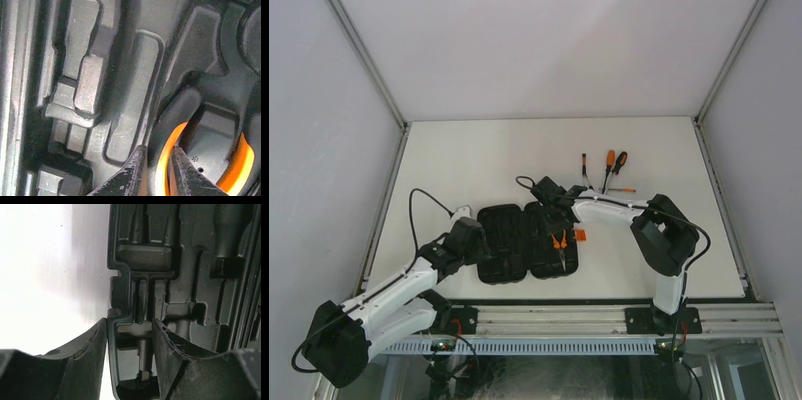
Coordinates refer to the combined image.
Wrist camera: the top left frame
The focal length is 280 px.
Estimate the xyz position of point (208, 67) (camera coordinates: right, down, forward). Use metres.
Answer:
(0.035, -0.014, 0.126)

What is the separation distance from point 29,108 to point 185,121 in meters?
0.074

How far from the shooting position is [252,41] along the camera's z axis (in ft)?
0.389

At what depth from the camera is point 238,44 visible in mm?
123

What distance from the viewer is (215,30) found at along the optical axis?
12.0 cm

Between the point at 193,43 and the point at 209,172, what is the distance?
6.9cm

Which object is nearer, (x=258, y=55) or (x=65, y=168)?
(x=258, y=55)

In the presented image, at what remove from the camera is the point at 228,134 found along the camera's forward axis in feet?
0.443

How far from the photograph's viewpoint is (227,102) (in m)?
0.132

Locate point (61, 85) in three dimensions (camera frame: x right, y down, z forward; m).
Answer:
(-0.032, -0.006, 0.138)

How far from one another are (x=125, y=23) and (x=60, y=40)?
0.095 feet

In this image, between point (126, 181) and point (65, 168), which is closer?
point (126, 181)

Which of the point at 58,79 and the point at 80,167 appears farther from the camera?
the point at 80,167

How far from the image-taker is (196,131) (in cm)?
13.5

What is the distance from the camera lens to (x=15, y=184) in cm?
16.1

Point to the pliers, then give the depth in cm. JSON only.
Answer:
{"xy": [244, 160], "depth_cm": 13.3}

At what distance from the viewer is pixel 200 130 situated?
0.442ft

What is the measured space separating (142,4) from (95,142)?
8.2cm
